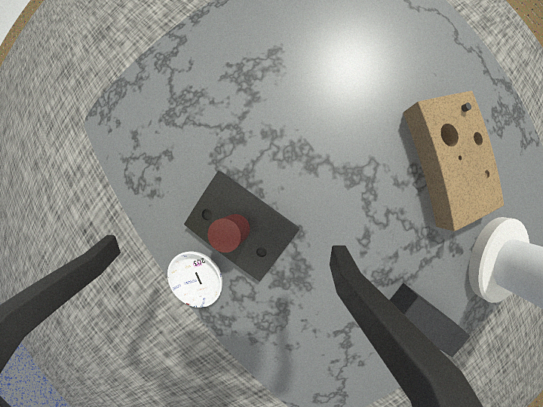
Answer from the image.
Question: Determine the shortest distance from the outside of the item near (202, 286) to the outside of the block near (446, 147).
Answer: 19.4 cm

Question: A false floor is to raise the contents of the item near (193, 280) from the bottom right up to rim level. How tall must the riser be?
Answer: 1.1 cm

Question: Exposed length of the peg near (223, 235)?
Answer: 3.3 cm

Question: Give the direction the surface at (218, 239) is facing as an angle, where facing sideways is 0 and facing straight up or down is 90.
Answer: 90°

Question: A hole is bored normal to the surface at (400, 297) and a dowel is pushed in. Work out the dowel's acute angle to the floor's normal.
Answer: 90°

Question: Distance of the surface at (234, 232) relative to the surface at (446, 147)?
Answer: 17.3 cm

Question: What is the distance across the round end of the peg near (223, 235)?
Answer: 2.3 cm

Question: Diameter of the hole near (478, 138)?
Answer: 1.2 cm

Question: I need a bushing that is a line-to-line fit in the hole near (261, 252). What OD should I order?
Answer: 0.8 cm

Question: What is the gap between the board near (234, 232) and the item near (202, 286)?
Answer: 1.0 cm

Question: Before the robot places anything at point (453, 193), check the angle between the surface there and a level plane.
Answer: 0°

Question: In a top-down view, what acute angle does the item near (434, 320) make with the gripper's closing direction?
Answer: 35°

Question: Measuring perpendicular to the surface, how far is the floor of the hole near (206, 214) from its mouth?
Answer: 0.5 cm

